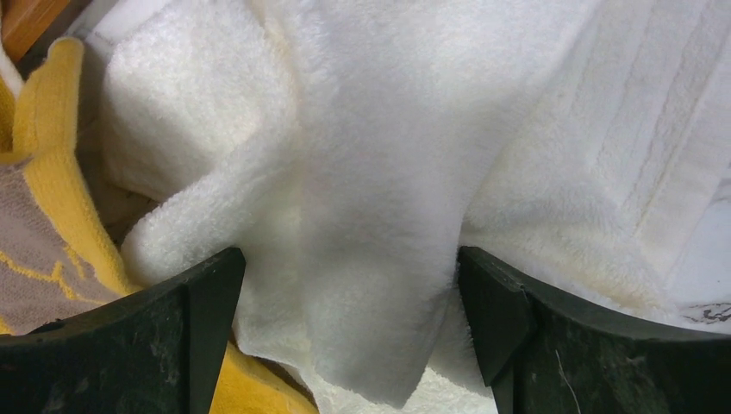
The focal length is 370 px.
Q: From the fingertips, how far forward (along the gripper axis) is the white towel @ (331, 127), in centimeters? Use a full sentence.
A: The along-axis distance from the fingertips to the white towel @ (331, 127) works out to 1.6 centimeters.
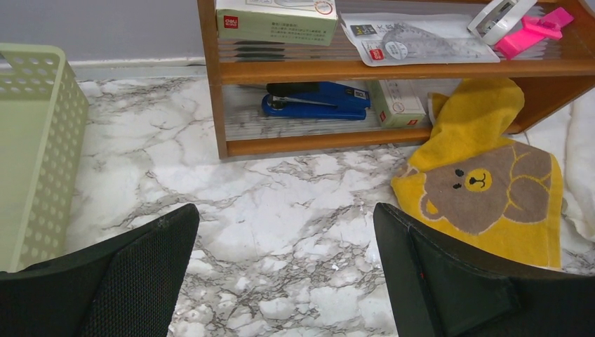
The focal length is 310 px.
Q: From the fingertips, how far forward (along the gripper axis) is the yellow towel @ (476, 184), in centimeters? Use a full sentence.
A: The along-axis distance from the fingertips to the yellow towel @ (476, 184) works out to 16.4 centimeters.
